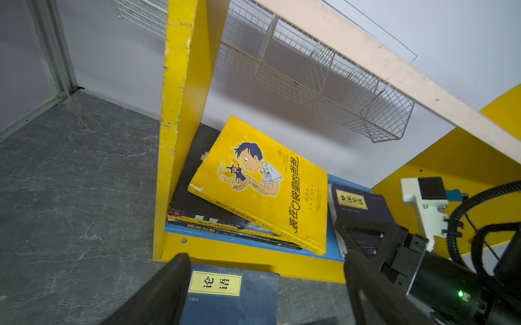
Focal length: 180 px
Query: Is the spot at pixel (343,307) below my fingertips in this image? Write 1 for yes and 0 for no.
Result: 1.
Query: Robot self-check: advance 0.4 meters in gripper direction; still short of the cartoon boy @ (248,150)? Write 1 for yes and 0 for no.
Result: 0
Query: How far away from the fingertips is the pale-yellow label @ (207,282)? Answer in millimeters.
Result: 302 millimeters.
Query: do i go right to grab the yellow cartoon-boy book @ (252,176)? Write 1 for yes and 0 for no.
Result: 0
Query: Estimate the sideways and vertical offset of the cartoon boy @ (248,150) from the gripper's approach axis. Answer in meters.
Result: 0.023 meters left, 0.034 meters down.
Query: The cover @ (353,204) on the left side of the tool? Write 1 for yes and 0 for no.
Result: 0
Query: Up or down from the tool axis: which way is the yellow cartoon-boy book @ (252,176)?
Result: Down.
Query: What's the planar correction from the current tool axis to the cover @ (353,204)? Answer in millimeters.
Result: 201 millimeters right, 177 millimeters down.
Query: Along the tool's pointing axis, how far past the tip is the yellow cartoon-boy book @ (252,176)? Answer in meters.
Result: 0.173 meters.
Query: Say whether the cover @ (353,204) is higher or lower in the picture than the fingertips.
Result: Higher.
